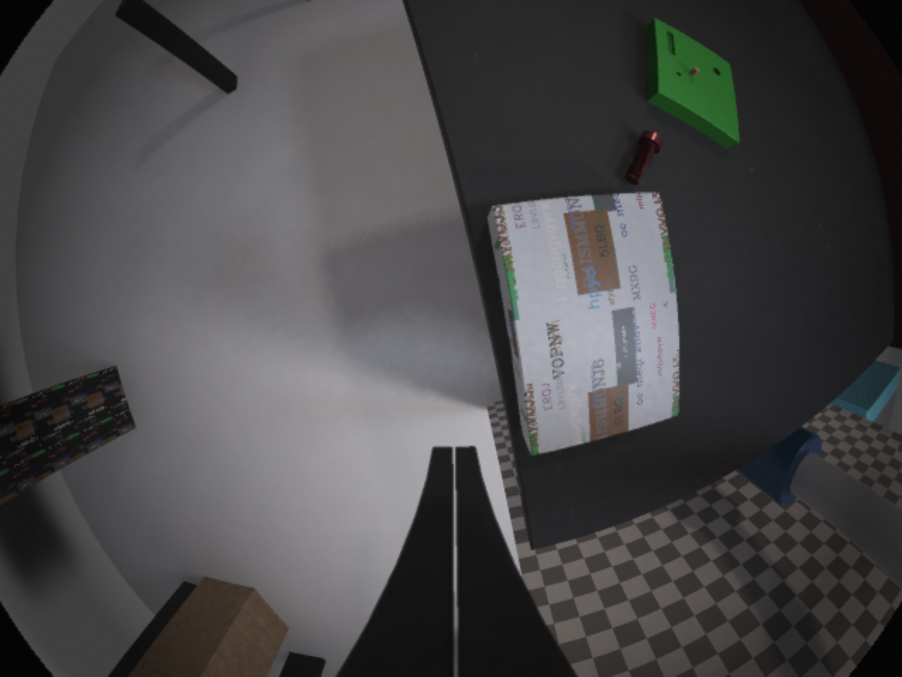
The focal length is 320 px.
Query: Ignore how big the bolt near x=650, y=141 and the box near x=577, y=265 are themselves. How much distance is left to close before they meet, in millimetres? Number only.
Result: 10
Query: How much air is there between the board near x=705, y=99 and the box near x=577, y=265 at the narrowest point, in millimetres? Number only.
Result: 85
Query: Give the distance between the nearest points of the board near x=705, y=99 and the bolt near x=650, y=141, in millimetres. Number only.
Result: 35
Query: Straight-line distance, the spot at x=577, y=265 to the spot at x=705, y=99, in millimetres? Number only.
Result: 184
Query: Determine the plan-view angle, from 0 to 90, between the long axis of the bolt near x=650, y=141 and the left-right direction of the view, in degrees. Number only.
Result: 58
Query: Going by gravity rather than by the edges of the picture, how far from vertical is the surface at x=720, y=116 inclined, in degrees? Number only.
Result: 90
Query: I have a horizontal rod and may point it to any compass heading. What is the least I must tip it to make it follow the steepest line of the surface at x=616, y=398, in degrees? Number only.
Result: 0
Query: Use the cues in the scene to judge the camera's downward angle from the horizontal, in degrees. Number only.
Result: 81
